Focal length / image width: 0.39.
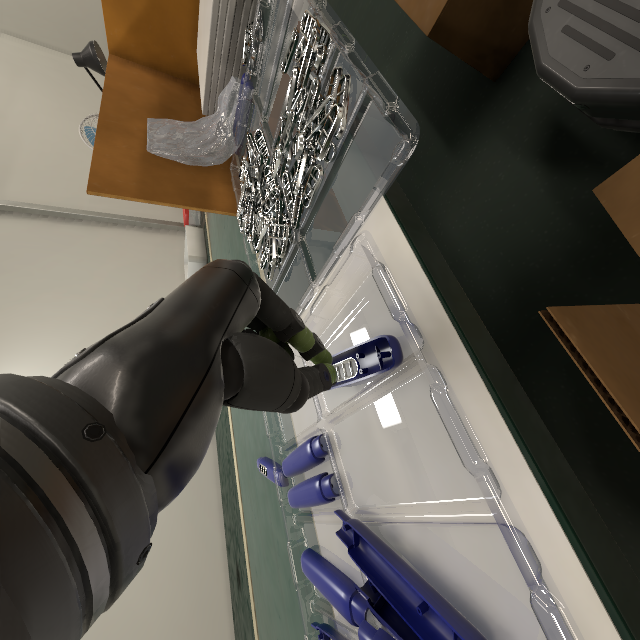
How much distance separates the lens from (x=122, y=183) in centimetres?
44.2

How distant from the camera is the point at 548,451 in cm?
12.8

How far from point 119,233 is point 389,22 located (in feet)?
5.045

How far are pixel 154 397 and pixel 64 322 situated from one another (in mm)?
1284

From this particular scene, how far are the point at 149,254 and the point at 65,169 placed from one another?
613 millimetres

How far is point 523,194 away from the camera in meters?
0.777

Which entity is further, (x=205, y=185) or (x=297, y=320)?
(x=205, y=185)

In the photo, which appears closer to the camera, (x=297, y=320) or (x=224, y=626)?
(x=297, y=320)

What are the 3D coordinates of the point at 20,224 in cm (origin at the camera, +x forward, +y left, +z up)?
(111.3, 121.2, 38.6)

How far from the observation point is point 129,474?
0.056 metres

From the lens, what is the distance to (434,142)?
1029 millimetres

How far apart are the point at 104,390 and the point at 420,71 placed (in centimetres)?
148.3

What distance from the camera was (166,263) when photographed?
129.1 cm

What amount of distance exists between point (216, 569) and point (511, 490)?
3.438ft

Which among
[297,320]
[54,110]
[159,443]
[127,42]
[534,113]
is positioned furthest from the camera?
[54,110]

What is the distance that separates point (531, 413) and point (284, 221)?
294 mm

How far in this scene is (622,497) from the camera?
2.037ft

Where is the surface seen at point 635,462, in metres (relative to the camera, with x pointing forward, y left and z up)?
(0.602, -0.691, -0.312)

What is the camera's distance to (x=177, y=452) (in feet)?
0.226

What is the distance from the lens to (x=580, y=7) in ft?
1.559

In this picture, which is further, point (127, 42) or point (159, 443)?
point (127, 42)

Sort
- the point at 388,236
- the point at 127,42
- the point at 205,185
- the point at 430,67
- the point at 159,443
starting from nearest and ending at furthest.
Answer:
the point at 159,443
the point at 388,236
the point at 205,185
the point at 127,42
the point at 430,67

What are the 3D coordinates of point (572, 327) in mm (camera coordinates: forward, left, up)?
(126, -116, -3)
